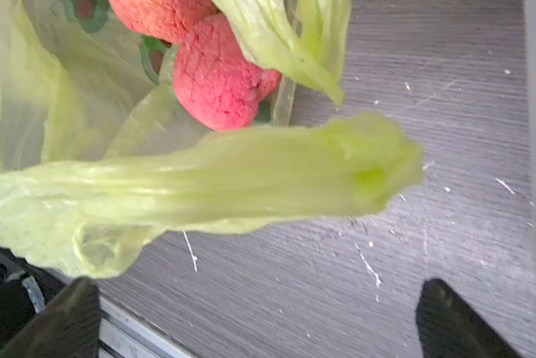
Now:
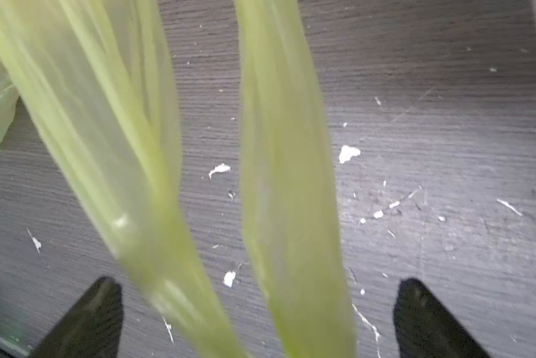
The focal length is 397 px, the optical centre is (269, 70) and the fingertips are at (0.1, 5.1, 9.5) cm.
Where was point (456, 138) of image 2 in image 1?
[469, 124]
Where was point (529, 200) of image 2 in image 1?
[521, 182]
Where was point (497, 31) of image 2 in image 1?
[515, 41]
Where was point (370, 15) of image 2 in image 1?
[411, 14]
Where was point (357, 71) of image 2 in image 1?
[393, 59]
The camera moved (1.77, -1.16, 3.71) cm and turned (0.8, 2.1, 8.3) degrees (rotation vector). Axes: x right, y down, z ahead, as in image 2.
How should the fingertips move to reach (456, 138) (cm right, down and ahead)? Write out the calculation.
Match in image 1: (469, 124)
Lens distortion: small
With the camera's turn undone = (469, 124) rotated by (-0.8, -2.1, -8.3) degrees = (457, 101)
Disparity in y = 101 - 138 = -37 px
Pixels from centre = 101 - 70 = 31 px
Depth = (focal length × move down - pixels from centre × move ahead) / disparity = (397 × (-1.16) - 31 × 3.71) / (-37) = (-460.52 - 115.01) / (-37) = -575.53 / (-37) = 15.6 cm
Right of the camera ≈ 7.4 cm
Down from the camera ≈ 2.5 cm
Offset = (right, down, depth) - fingertips = (7.4, 2.5, 15.6) - (0.1, 5.1, 9.5) = (7.3, -2.6, 6.1) cm
Would the fingertips close on that exact spot? no
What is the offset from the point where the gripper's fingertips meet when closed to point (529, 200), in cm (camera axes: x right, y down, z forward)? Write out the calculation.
Match in image 1: (521, 182)
Lens distortion: small
With the camera's turn undone = (521, 182) rotated by (-0.8, -2.1, -8.3) degrees = (515, 150)
Disparity in y = 150 - 200 = -50 px
Pixels from centre = 150 - 70 = 80 px
Depth = (focal length × move down - pixels from centre × move ahead) / disparity = (397 × (-1.16) - 80 × 3.71) / (-50) = (-460.52 - 296.8) / (-50) = -757.32 / (-50) = 15.1 cm
Right of the camera ≈ 9.9 cm
Down from the camera ≈ 4.6 cm
Offset = (right, down, depth) - fingertips = (9.9, 4.6, 15.1) - (0.1, 5.1, 9.5) = (9.8, -0.5, 5.6) cm
Would the fingertips close on that exact spot? no
